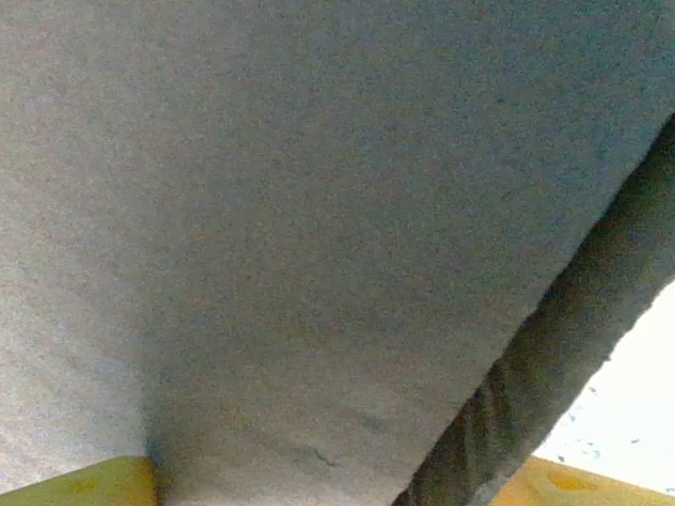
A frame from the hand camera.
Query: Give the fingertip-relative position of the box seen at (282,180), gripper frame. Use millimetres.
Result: 6 left, 48 up, 12 forward
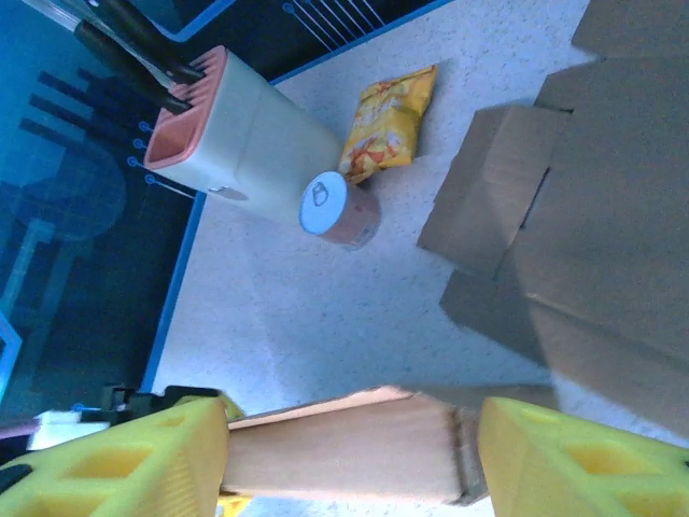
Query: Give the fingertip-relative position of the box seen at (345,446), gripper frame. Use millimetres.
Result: 2 left, 117 down, 92 forward
